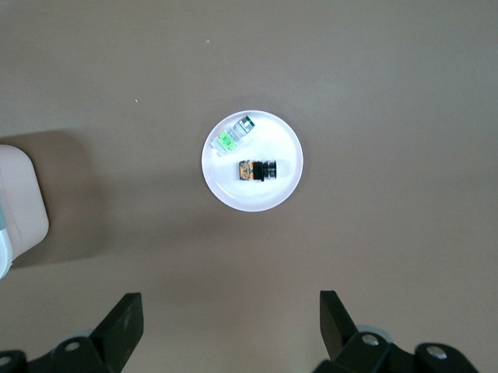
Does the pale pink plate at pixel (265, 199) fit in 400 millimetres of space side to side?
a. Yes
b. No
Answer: a. Yes
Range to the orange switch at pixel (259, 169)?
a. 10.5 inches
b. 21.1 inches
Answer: b. 21.1 inches
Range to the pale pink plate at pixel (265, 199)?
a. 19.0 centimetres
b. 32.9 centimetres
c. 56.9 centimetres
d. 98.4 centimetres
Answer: c. 56.9 centimetres
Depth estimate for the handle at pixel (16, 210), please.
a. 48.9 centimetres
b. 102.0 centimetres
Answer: a. 48.9 centimetres
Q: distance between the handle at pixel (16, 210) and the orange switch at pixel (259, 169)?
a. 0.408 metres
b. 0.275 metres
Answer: a. 0.408 metres
